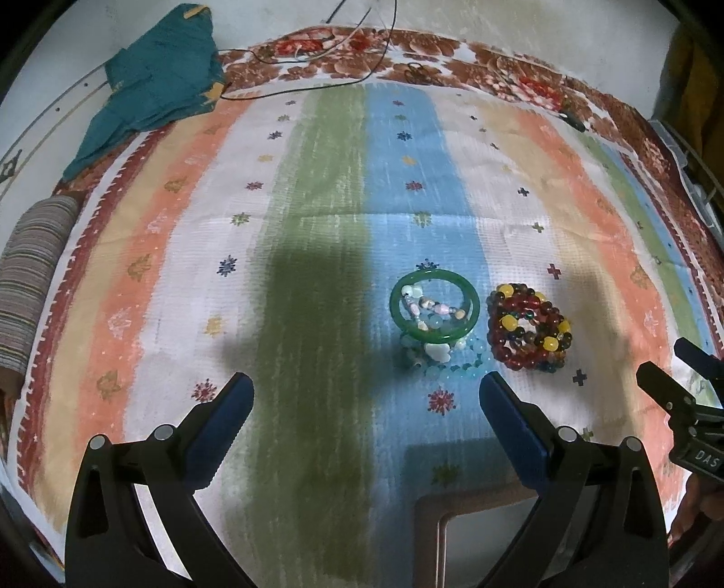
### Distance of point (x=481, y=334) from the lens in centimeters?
21.9 cm

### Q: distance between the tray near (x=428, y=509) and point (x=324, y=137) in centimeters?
43.2 cm

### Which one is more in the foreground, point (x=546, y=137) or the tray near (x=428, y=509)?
the tray near (x=428, y=509)

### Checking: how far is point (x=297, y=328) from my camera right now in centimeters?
21.4 cm

